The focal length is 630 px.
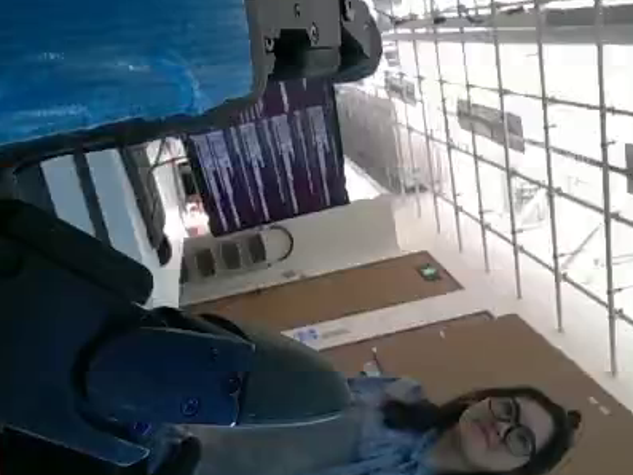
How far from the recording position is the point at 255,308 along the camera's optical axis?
4566 mm

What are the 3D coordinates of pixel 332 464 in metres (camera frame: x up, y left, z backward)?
(-0.424, -0.028, -1.182)

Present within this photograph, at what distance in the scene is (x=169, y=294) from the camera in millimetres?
1406

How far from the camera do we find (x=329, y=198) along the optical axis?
1.469m

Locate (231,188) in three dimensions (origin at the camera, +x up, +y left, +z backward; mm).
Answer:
(111, 194, -1420)

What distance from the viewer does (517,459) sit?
118.8 centimetres

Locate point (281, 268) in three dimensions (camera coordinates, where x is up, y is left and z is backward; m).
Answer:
(-0.241, 0.278, -4.889)

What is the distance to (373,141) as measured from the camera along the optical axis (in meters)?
5.663

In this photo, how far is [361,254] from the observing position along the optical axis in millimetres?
5031

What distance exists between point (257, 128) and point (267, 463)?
685mm

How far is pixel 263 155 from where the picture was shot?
1.389 m

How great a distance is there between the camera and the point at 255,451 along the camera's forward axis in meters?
1.173

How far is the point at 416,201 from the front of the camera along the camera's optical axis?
544.8 cm
